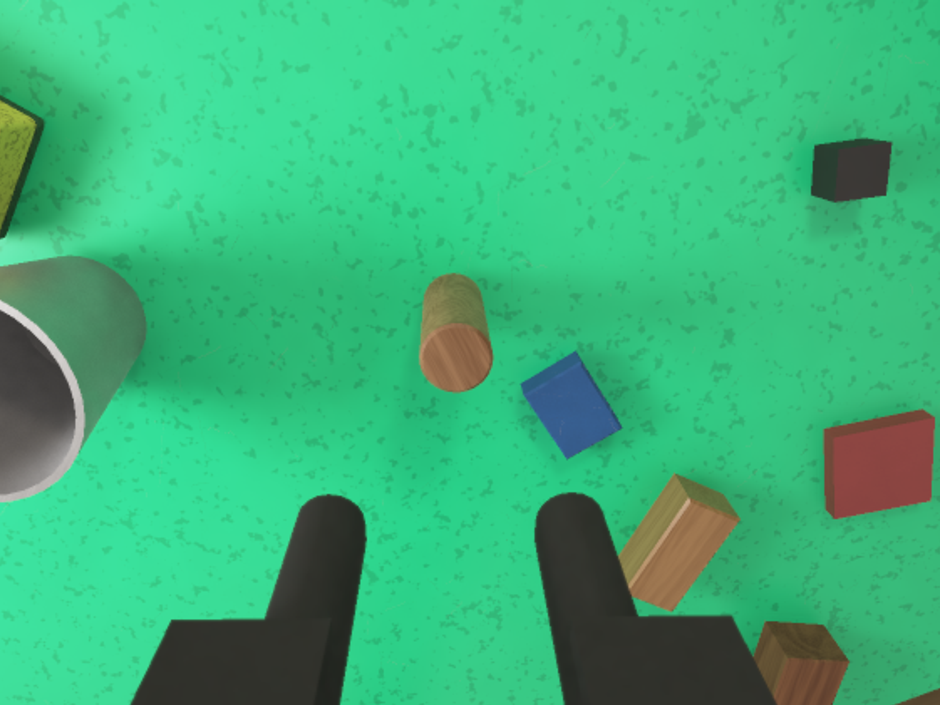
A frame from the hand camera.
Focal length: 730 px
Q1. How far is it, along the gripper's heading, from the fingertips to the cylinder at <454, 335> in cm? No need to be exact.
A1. 12

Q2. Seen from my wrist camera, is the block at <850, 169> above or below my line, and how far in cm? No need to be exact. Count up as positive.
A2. 4

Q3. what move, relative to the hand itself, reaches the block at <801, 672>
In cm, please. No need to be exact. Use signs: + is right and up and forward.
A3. (18, -21, 16)

